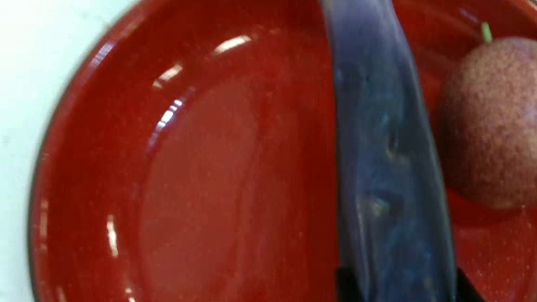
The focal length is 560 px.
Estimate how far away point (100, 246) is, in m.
0.251
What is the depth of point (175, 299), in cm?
24.9
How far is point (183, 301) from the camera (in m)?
0.249
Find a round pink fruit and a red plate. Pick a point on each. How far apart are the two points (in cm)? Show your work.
Round pink fruit: pixel (509, 122), depth ≈ 20.1 cm
Red plate: pixel (112, 222), depth ≈ 25.6 cm
Difference in the image plane ≈ 16.3 cm
Depth difference = 25.6 − 20.1 = 5.5 cm
Total distance = √(difference in the image plane² + depth difference²) = √(16.3² + 5.5²) = 17.2 cm
